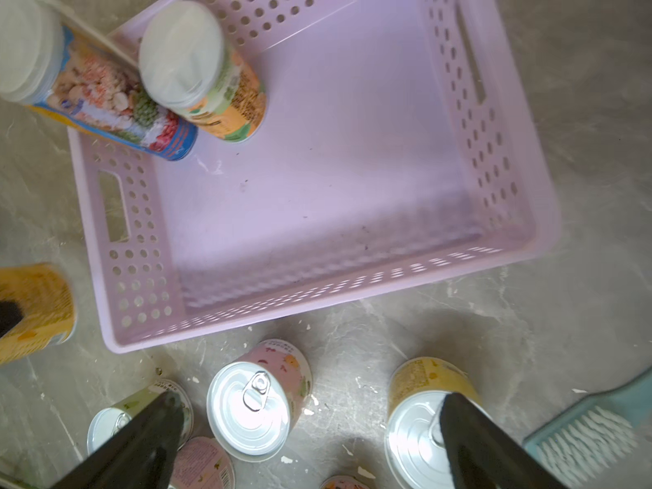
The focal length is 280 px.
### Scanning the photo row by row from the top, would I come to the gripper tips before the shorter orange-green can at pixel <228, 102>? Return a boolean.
False

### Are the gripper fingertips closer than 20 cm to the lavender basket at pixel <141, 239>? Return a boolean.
False

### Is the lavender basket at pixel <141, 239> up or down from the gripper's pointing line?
Down

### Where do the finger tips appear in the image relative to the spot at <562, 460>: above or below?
Above

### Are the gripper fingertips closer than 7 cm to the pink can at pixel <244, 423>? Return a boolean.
False

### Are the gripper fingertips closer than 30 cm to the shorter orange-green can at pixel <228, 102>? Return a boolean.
True

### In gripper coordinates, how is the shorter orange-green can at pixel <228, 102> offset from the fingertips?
Left 6.8 cm, up 8.6 cm, forward 20.2 cm

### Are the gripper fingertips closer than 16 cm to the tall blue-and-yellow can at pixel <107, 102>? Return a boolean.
False

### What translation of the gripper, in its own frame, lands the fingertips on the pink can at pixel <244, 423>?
Left 5.1 cm, down 13.5 cm, forward 8.1 cm

